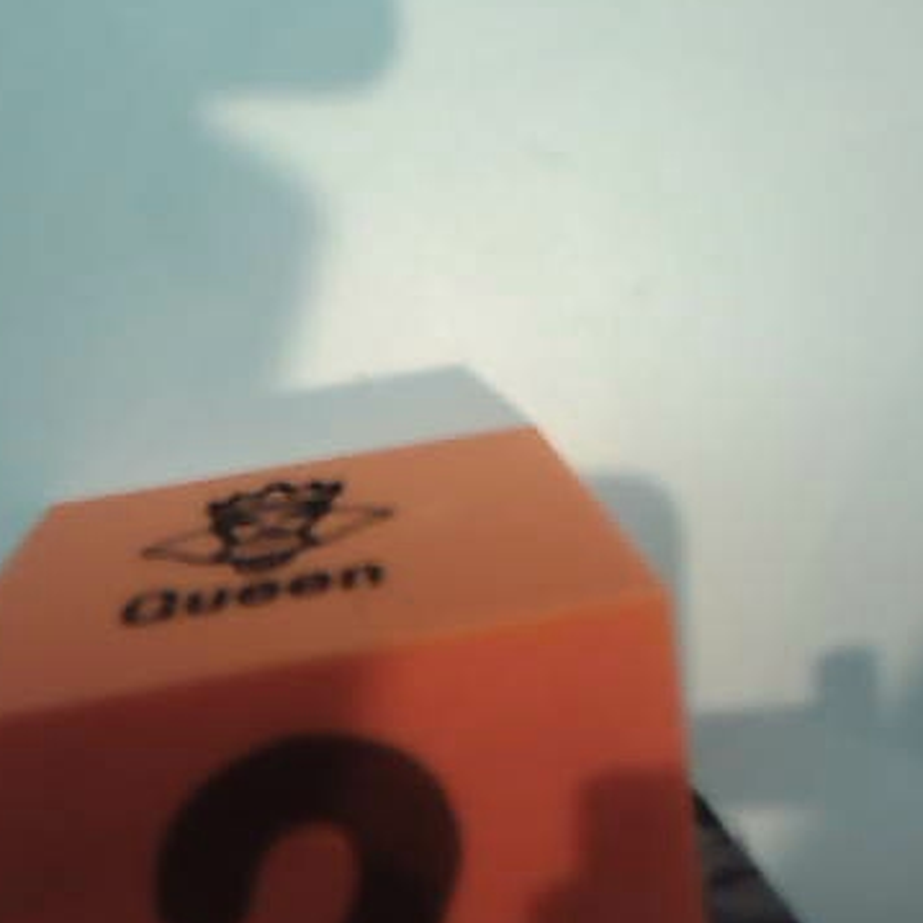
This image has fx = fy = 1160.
### How much up or down, in end-effector terms, separates the jaws' aim from the orange block at (332, 716)?
a: 0.026m down b: 0.026m up
b: 0.026m up

### Depth estimate for the orange block at (332, 716), please.
a: 0.049m b: 0.071m
b: 0.071m

